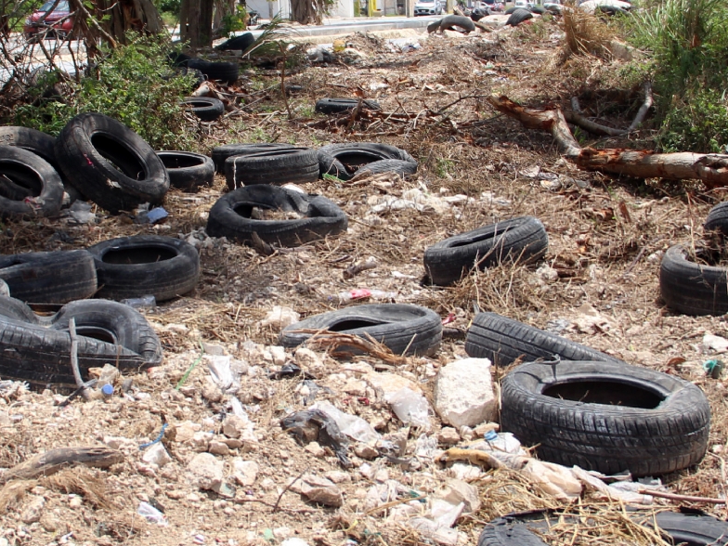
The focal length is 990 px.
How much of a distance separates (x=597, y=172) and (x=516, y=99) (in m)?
3.24

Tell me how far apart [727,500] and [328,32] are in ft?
88.4

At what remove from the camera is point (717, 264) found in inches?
246

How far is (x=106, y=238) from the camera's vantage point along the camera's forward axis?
7.78 metres

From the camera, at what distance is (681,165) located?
805cm

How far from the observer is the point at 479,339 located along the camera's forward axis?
507cm

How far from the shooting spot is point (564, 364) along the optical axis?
445 cm

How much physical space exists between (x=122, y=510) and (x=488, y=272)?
3.26 m

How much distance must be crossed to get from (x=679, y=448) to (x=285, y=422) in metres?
1.55

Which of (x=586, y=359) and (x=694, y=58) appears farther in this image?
(x=694, y=58)

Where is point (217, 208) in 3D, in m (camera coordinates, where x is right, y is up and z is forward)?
(-1.11, 0.50, 7.57)

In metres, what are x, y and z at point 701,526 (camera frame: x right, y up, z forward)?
(1.05, -0.78, 3.16)

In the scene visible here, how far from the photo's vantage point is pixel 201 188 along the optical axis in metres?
9.28

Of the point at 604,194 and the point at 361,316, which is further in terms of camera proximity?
the point at 604,194

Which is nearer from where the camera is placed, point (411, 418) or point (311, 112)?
point (411, 418)

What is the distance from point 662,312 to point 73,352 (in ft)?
11.3

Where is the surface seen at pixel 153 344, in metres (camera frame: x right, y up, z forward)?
(-1.00, -0.33, 4.77)

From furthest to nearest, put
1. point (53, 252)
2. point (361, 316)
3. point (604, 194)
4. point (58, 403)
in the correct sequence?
point (604, 194)
point (53, 252)
point (361, 316)
point (58, 403)

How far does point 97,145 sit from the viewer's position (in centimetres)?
898

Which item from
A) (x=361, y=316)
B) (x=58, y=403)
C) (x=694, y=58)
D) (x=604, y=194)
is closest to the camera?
(x=58, y=403)

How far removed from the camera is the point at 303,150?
918 centimetres

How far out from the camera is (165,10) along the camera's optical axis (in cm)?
3467

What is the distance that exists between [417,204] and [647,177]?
6.66 feet
